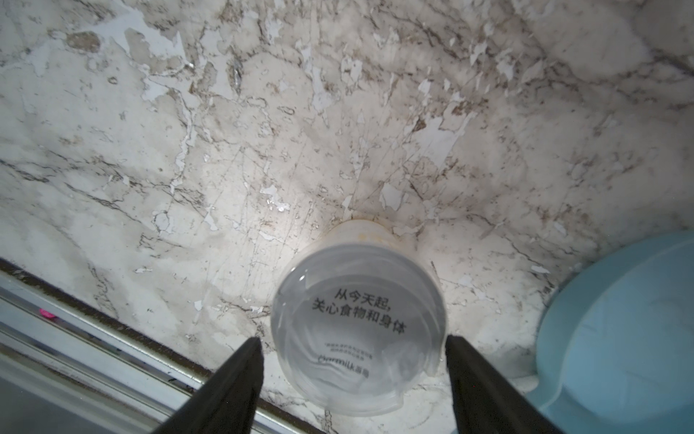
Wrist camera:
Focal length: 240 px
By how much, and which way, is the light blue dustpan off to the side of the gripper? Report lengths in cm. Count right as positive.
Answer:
17.3
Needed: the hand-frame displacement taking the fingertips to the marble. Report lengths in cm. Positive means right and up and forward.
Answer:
(-8.1, 6.7, 7.8)
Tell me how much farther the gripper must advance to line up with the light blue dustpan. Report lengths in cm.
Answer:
4.7
